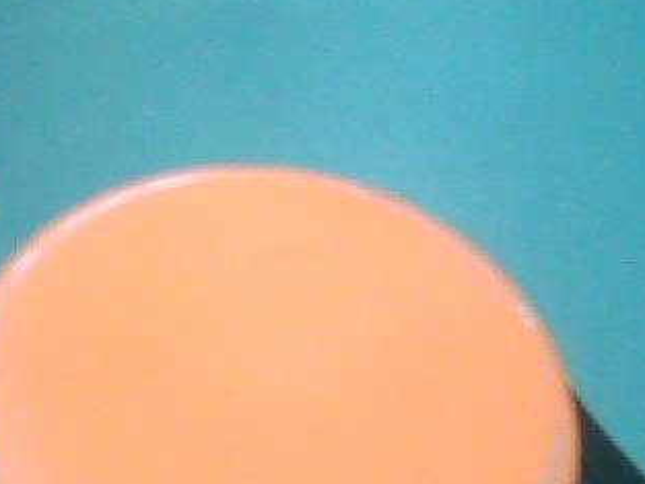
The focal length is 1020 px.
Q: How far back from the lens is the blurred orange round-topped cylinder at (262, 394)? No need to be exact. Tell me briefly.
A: About 9 centimetres.
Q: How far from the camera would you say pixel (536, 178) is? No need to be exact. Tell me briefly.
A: I'd estimate 144 centimetres.
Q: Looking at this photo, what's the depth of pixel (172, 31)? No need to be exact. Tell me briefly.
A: Depth: 168 centimetres.
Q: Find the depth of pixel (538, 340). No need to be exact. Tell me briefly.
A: Depth: 9 centimetres.
